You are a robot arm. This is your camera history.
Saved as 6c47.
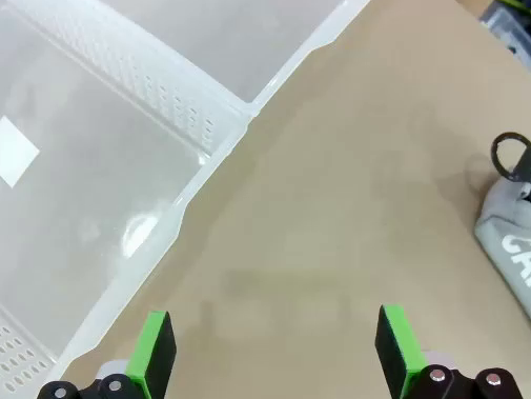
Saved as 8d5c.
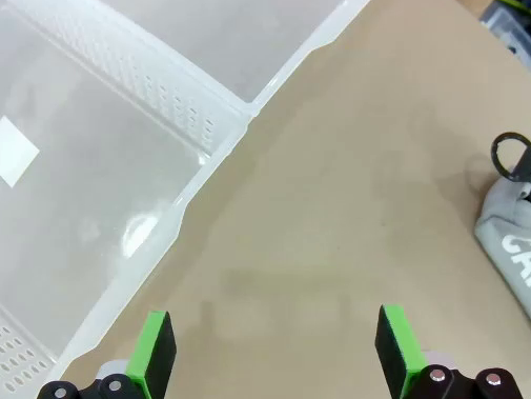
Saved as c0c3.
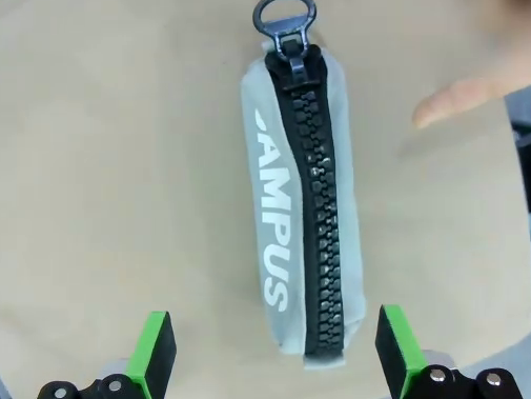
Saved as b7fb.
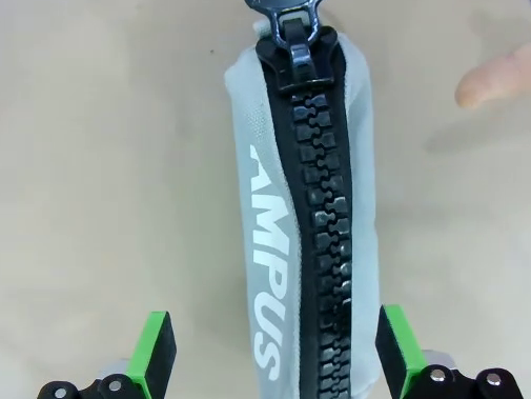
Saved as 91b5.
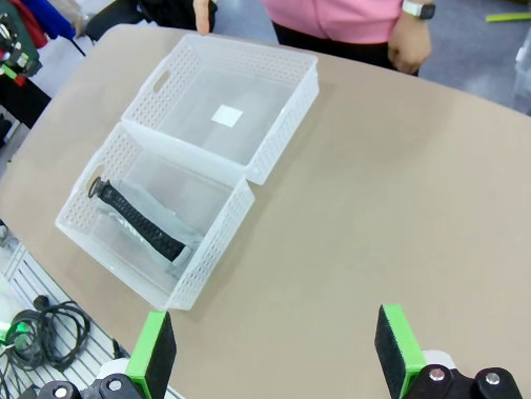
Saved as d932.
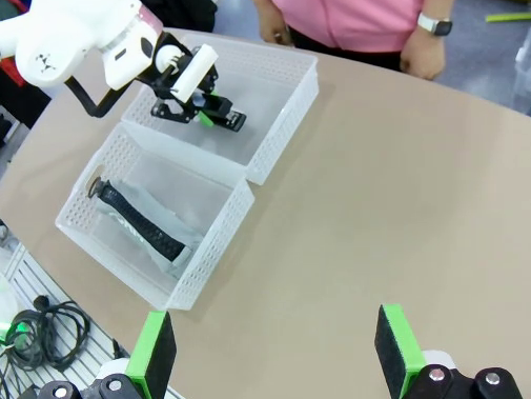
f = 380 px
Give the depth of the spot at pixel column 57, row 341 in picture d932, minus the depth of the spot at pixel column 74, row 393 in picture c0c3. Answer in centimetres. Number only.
65.4
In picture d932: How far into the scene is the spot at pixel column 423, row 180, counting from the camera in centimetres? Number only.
50.1
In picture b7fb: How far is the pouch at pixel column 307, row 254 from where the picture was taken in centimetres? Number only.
13.7
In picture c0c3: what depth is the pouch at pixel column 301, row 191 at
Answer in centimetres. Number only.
20.9
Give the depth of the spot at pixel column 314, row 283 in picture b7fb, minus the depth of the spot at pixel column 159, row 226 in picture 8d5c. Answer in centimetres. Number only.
-4.7
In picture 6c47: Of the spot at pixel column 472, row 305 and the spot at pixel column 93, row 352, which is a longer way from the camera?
spot at pixel column 472, row 305
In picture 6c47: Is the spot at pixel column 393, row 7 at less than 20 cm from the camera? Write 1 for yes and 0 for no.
0
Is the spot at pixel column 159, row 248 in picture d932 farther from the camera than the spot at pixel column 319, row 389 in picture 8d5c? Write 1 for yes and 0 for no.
1
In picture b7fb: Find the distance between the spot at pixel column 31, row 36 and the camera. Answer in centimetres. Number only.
22.7
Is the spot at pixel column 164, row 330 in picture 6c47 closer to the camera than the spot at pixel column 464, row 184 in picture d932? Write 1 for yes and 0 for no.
1
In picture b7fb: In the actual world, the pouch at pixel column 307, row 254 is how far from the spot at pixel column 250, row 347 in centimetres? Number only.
14.2
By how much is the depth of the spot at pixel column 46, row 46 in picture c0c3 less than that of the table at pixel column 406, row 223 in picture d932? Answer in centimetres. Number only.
19.4
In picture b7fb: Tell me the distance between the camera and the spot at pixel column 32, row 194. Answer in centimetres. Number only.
24.6
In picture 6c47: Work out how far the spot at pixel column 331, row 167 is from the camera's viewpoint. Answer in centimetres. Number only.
28.0
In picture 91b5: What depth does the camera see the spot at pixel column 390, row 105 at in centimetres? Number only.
56.7
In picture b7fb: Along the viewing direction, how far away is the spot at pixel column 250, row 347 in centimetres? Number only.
25.0
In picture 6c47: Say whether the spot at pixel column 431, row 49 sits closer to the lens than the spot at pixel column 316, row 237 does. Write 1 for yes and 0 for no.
0
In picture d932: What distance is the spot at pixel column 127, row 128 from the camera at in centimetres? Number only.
64.3
